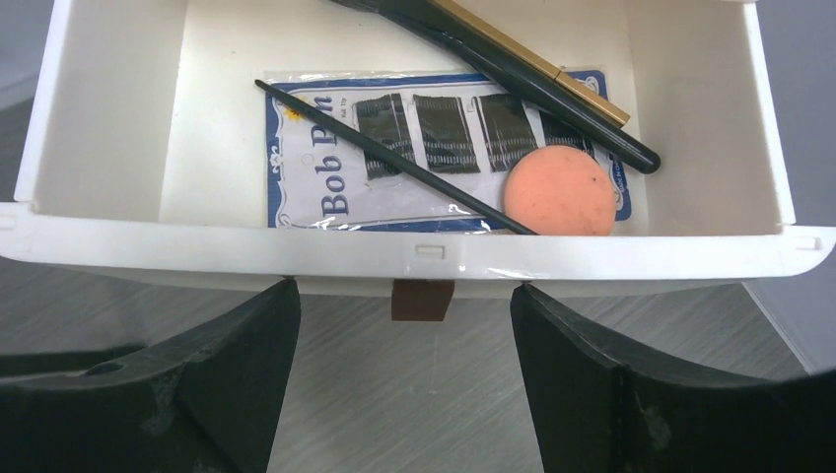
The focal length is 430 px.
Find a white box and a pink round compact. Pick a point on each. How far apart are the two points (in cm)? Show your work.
White box: at (140, 196), depth ≈ 18.2 cm
Pink round compact: at (558, 187), depth ≈ 19.3 cm
Offset across the image ≈ 18.3 cm
Depth offset = 19.3 − 18.2 = 1.1 cm
Distance = √(offset across the image² + depth offset²) = √(18.3² + 1.1²) = 18.3 cm
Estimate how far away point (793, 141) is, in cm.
31.8
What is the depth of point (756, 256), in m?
0.135
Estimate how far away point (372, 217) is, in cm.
19.5
